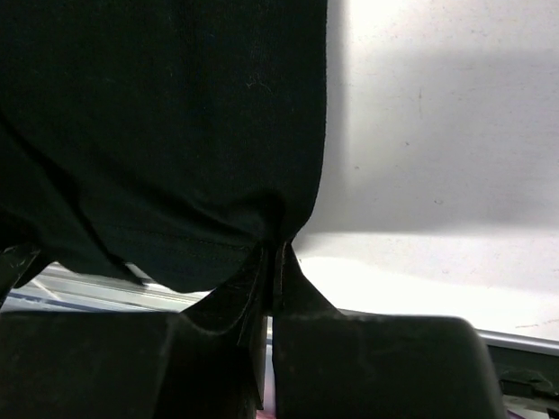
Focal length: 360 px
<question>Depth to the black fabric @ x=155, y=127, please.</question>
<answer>0.123 meters</answer>
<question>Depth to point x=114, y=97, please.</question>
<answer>0.118 meters</answer>
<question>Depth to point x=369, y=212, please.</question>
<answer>0.138 meters</answer>
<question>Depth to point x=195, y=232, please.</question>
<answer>0.162 meters</answer>
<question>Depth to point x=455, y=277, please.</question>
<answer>0.157 meters</answer>
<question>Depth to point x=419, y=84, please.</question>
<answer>0.094 meters</answer>
